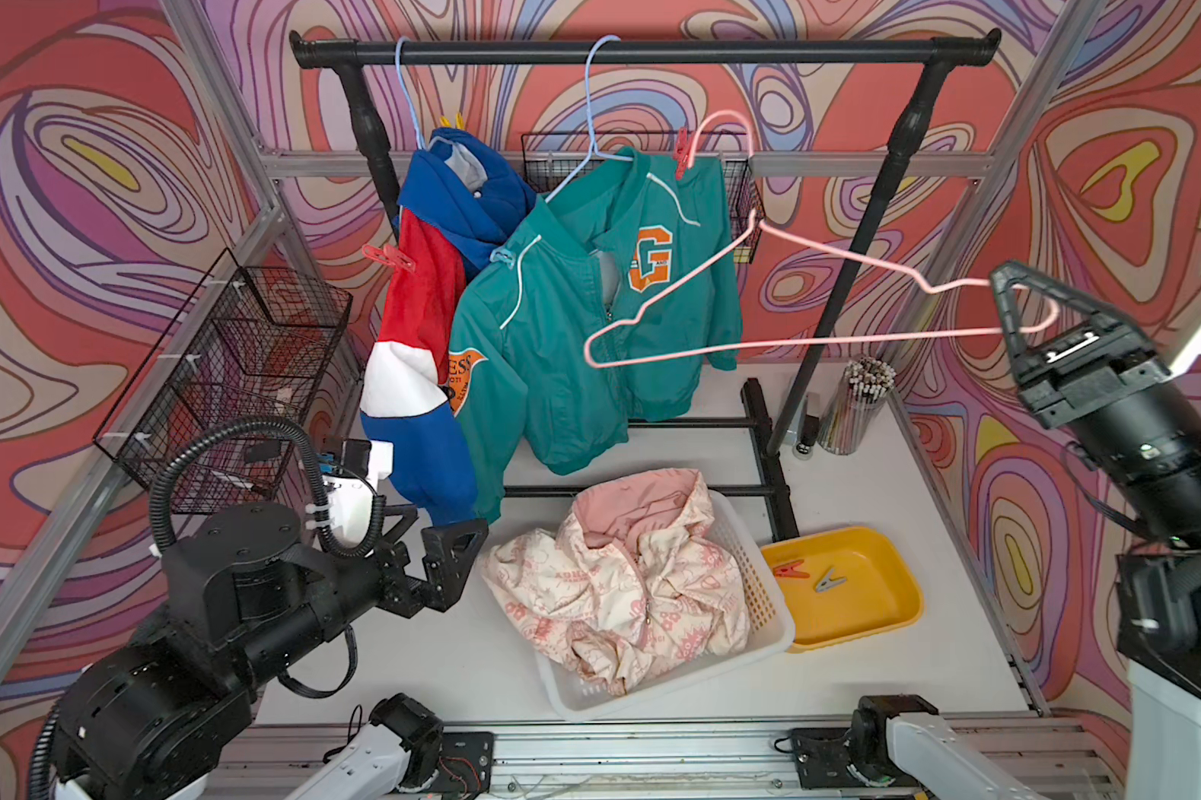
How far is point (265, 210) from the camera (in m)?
0.936
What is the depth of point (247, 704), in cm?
34.9
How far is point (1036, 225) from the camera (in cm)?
84.3
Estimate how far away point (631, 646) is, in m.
0.777
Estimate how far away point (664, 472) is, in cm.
89.4
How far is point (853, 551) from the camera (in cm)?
92.2
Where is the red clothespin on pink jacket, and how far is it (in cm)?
(790, 569), 91.8 cm
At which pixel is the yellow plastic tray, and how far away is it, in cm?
(834, 586), 90.7 cm
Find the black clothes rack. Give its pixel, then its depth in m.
(775, 438), 0.994 m
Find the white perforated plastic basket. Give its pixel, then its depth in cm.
(770, 633), 79.7 cm
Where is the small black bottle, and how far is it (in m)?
(810, 430), 1.055 m
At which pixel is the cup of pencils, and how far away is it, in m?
(866, 382), 0.949 m
